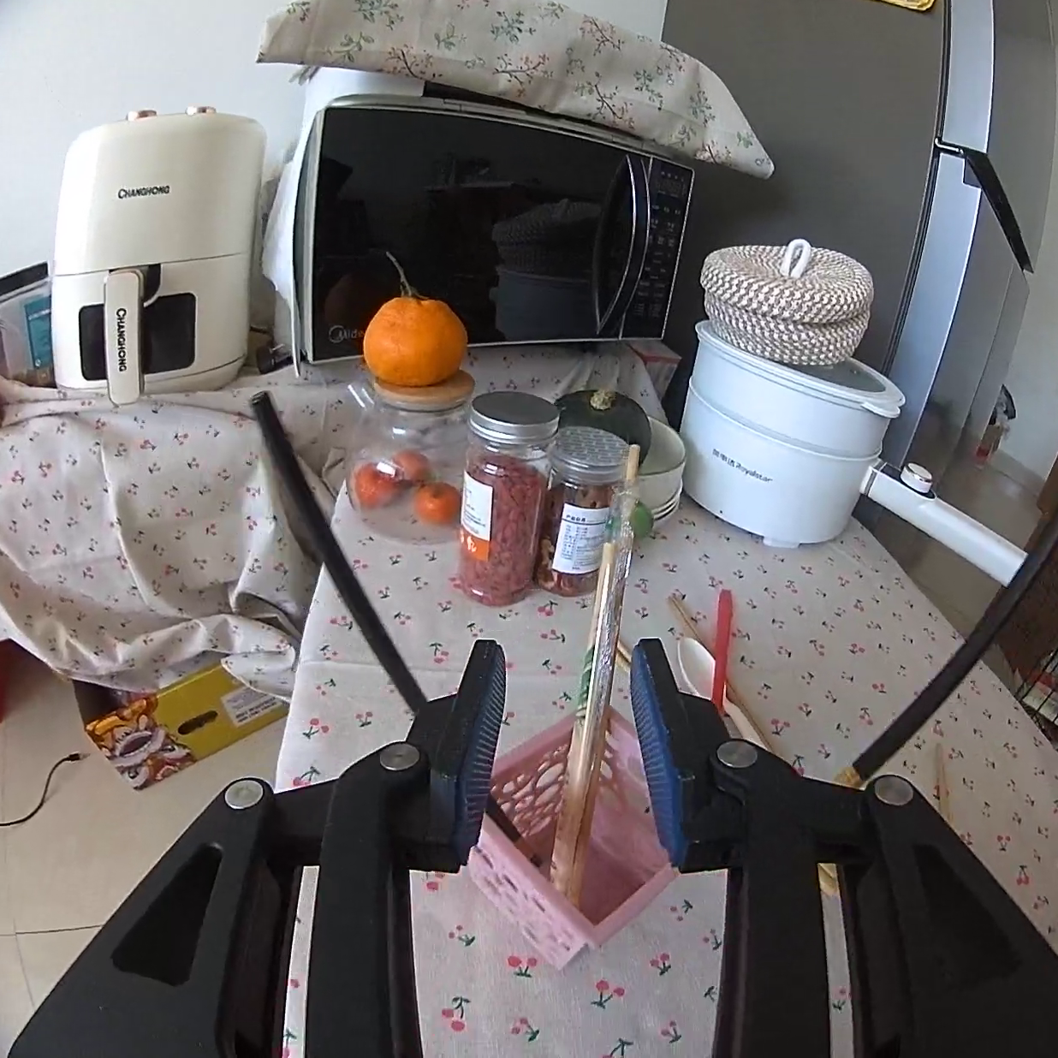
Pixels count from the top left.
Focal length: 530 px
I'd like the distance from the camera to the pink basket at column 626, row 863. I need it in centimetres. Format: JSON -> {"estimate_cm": 23.4}
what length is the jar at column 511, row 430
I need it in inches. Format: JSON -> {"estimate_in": 6.2}
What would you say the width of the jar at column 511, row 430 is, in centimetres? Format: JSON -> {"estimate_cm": 5.5}
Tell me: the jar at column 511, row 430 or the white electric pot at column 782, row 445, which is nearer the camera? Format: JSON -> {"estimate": "jar"}
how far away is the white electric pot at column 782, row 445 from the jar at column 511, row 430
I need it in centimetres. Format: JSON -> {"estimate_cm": 26.8}
